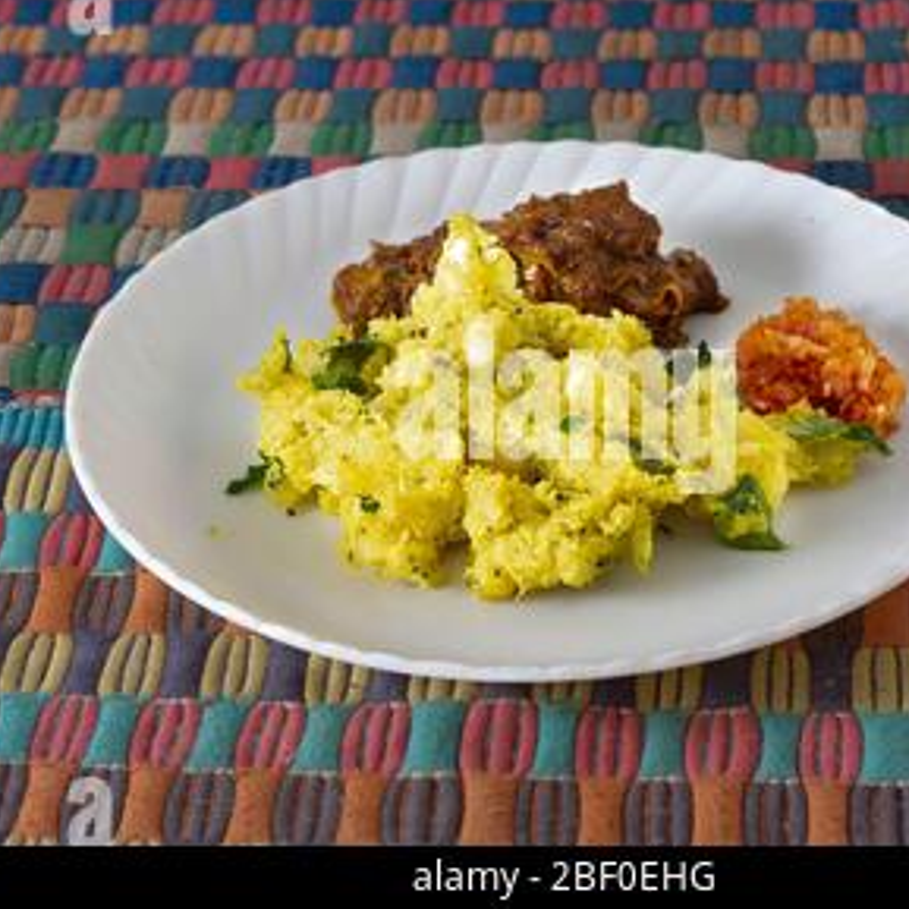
Please tell me how long the yellow mashed tapioca at (507, 445) is. In millimeters, please. Roughly is fine.
Answer: 163
dist the yellow mashed tapioca at (507, 445) to the orange-red chutney mound at (819, 366)? In millimeters, please. Roughly is fine.
Answer: 101
How far back from the lens is the yellow mashed tapioca at (507, 445)? In millimeters, please. Roughly is fine.
Answer: 759
